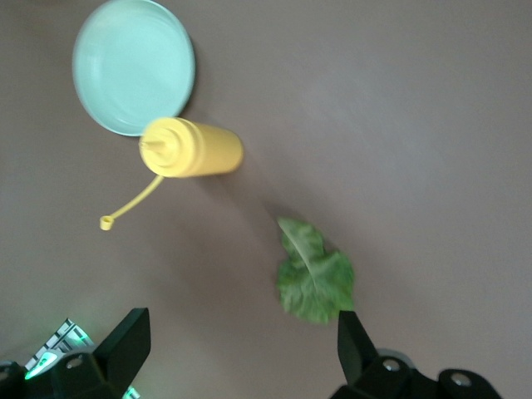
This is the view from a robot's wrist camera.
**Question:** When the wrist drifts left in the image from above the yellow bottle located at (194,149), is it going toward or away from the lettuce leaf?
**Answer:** away from

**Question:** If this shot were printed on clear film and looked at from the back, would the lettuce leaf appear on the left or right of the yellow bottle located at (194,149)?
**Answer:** left

